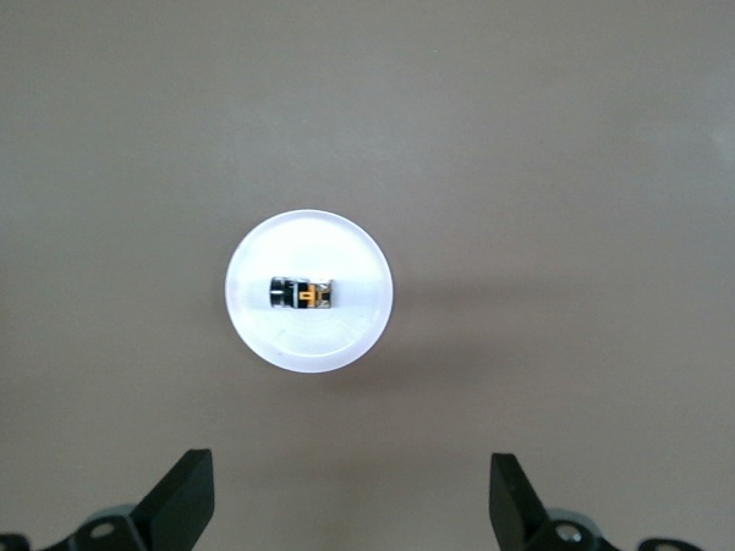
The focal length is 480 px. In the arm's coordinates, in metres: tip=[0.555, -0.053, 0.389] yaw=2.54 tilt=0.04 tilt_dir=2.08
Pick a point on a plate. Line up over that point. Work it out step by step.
Plate: at (346, 347)
Spot straight below the gripper: (362, 300)
Gap right in the picture ≈ -0.020 m
Gap up in the picture ≈ -0.055 m
Picture right, in the arm's axes = (cos(yaw), sin(yaw)) = (cos(2.54), sin(2.54)) = (-0.824, 0.566)
Picture up, in the arm's axes = (-sin(yaw), cos(yaw)) = (-0.566, -0.824)
Move = gap right × picture right + gap up × picture up = -0.020 × (-0.824, 0.566) + (-0.055) × (-0.566, -0.824) = (0.048, 0.034) m
New position = tip + move = (0.555, -0.053) + (0.048, 0.034) = (0.603, -0.019) m
Length of the move = √(0.048² + 0.034²) = 0.059 m
Lined up before moving (within 0.02 m)? 0.059 ≥ 0.02, so no
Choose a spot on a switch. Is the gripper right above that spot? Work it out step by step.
Switch: at (301, 292)
Spot straight below the gripper: (362, 300)
Gap right in the picture ≈ -0.065 m
Gap up in the picture ≈ 0.015 m
Picture right, in the arm's axes = (cos(yaw), sin(yaw)) = (cos(2.54), sin(2.54)) = (-0.824, 0.566)
Picture up, in the arm's axes = (-sin(yaw), cos(yaw)) = (-0.566, -0.824)
Move = gap right × picture right + gap up × picture up = -0.065 × (-0.824, 0.566) + 0.015 × (-0.566, -0.824) = (0.045, -0.049) m
New position = tip + move = (0.555, -0.053) + (0.045, -0.049) = (0.600, -0.102) m
Length of the move = √(0.045² + (-0.049)²) = 0.067 m
Lined up (within 0.02 m)? 0.067 ≥ 0.02, so no
